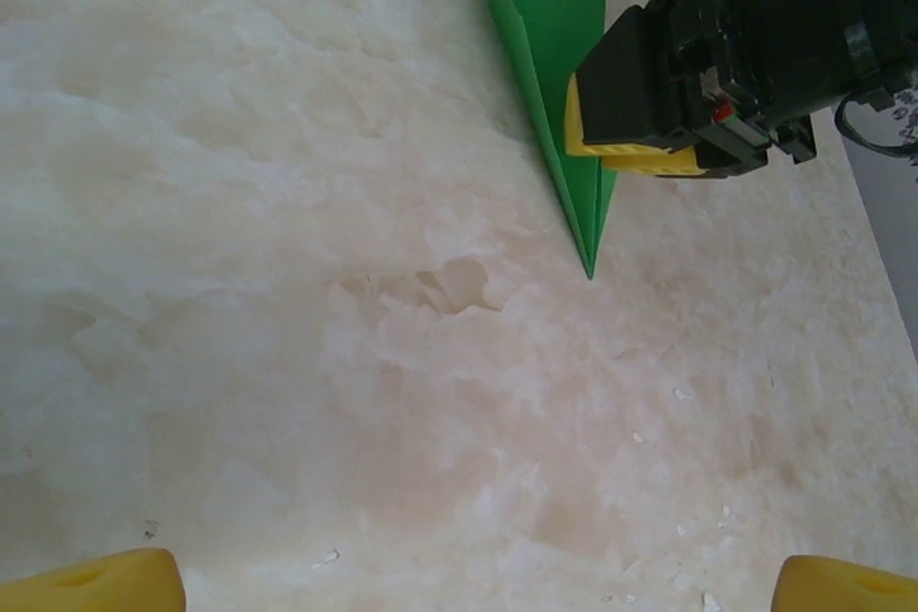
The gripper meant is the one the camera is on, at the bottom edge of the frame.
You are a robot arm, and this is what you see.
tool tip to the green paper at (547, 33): 12.8 in.
